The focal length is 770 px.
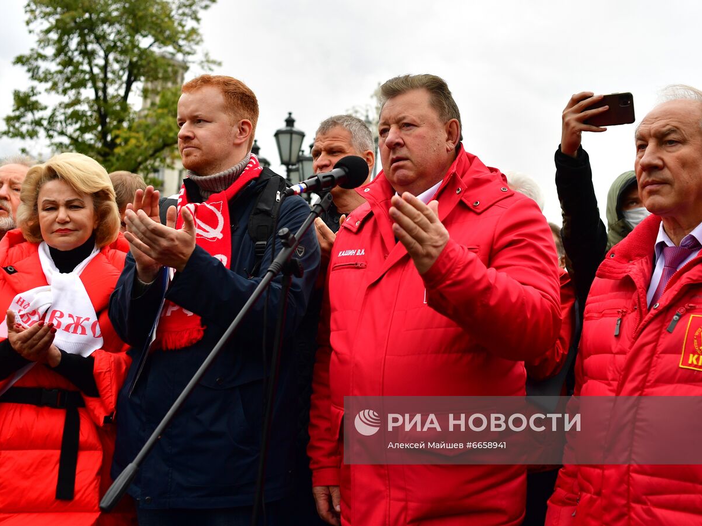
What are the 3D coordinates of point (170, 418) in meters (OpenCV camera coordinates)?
(-0.53, 0.46, 2.27)

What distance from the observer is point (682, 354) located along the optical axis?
2577mm

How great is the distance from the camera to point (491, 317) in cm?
259

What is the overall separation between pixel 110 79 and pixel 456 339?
23.1 m

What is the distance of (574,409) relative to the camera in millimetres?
3126

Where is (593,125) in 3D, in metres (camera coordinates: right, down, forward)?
(1.02, -0.58, 3.27)

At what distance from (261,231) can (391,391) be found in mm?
1011

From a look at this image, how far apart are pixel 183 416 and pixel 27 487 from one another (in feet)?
2.72

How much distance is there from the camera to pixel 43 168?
3948 millimetres

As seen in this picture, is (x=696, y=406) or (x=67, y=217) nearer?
(x=696, y=406)

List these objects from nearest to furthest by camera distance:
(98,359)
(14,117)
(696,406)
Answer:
(696,406) → (98,359) → (14,117)

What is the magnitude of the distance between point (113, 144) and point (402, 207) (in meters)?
22.3

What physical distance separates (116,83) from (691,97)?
76.1 ft

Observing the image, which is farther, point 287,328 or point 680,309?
point 287,328

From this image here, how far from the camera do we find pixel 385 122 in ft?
11.0

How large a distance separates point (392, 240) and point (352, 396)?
658mm

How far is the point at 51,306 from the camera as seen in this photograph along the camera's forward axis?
12.0 ft

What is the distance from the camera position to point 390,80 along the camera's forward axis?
3476 millimetres

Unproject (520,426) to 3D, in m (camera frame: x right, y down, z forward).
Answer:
(0.66, 0.64, 3.04)

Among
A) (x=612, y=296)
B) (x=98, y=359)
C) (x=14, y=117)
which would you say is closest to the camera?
(x=612, y=296)

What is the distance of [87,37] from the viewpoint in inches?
930

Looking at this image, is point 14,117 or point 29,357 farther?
point 14,117

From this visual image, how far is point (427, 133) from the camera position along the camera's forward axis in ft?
10.7
